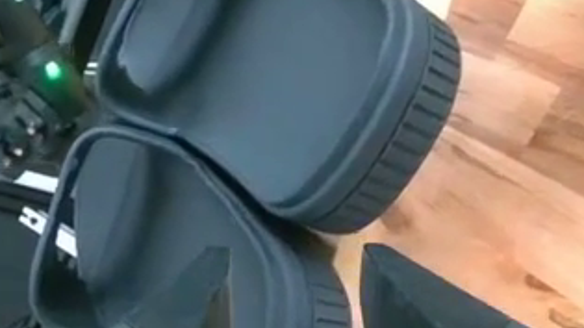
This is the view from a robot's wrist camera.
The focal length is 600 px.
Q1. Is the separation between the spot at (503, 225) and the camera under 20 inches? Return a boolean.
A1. True

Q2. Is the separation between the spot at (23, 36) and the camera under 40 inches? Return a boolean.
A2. True

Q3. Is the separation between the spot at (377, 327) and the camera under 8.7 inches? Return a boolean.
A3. True

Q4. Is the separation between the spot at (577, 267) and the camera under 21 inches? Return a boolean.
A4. True

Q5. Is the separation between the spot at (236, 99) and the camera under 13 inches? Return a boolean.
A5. True

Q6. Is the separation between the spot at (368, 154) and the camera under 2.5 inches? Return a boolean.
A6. False

